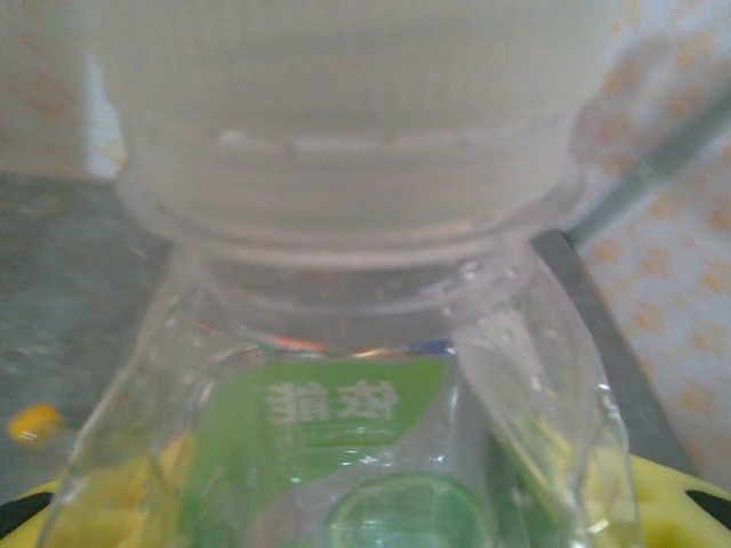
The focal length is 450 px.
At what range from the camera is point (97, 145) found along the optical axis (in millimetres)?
501

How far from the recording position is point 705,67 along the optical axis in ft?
1.953

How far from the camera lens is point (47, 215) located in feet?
1.573

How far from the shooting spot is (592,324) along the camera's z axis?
28.89 inches

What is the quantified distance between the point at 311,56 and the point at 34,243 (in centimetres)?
39.9

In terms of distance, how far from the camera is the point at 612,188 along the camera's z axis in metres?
0.786

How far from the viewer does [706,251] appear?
0.676 m

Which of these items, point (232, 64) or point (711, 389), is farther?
point (711, 389)

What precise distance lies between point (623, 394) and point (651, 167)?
371 mm

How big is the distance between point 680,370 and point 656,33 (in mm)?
496

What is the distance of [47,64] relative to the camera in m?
0.419

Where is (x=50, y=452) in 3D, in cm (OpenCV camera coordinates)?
(-25.4, 14.6, 36.5)

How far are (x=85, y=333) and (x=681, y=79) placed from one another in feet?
2.594

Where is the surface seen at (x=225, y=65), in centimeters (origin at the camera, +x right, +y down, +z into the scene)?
(-6.7, -10.4, 22.1)

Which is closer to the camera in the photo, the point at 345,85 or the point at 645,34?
the point at 345,85

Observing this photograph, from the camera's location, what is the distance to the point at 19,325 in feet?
1.342

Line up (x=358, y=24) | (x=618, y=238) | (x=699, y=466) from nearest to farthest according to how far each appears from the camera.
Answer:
(x=358, y=24) < (x=699, y=466) < (x=618, y=238)

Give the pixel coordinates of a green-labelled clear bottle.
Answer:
(331, 400)
